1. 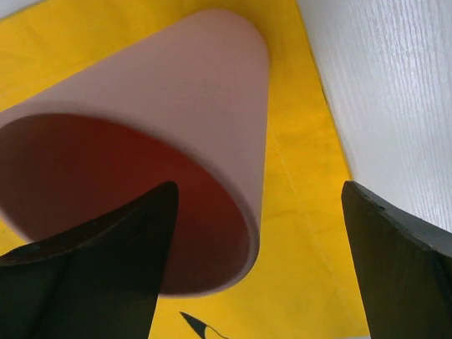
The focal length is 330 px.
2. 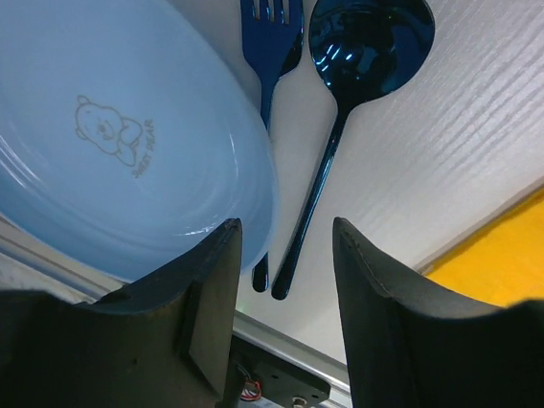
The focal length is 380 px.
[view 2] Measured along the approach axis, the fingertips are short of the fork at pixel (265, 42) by 5.1 centimetres.
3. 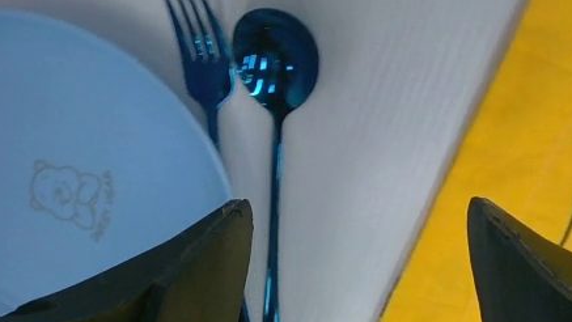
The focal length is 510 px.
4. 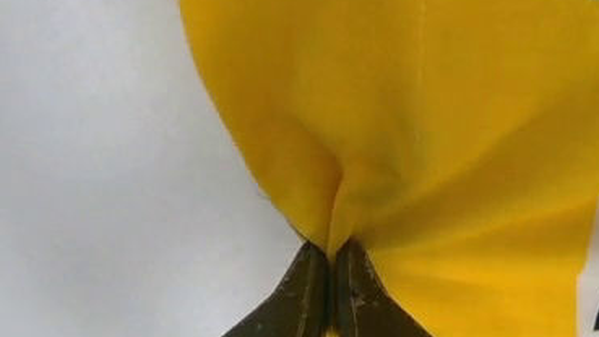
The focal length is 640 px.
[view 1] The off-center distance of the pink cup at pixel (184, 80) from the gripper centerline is 2.1 centimetres to the left.
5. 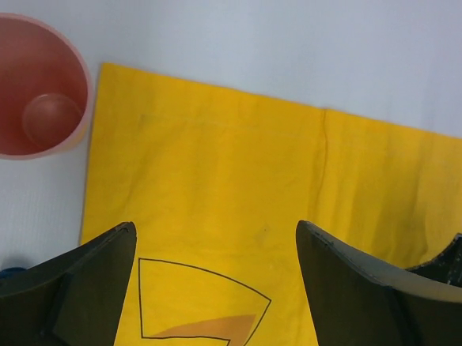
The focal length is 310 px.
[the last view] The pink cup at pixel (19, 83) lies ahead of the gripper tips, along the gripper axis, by 15.0 centimetres.
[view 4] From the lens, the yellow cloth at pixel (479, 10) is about 11.8 centimetres away.
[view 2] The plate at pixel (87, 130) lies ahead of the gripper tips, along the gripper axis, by 6.9 centimetres.
